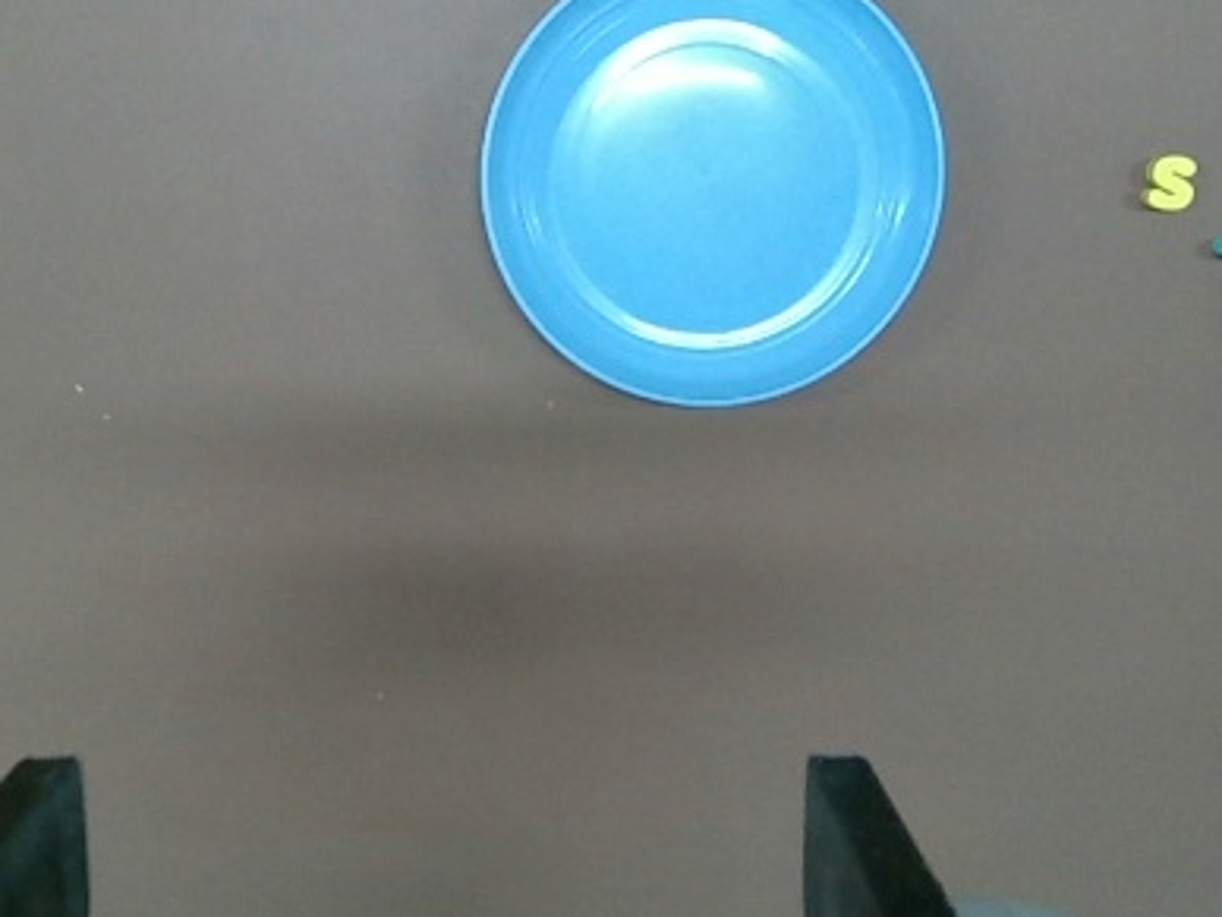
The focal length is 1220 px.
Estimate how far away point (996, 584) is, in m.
0.566
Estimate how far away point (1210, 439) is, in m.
0.556
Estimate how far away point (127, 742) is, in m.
0.584
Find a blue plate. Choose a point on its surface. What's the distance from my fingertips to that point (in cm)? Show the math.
Where the fingertips would meet: at (449, 784), depth: about 16.4 cm
Blue plate: at (716, 137), depth: about 53.3 cm
Forward = object depth - fingertip depth = 53.3 - 16.4 = 36.9 cm
Right of the fingertips: about 9.3 cm
Down from the fingertips: about -14.3 cm
Total distance = sqrt(forward^2 + right^2 + down^2) = sqrt(36.9^2 + 9.3^2 + (-14.3)^2) = 40.7 cm
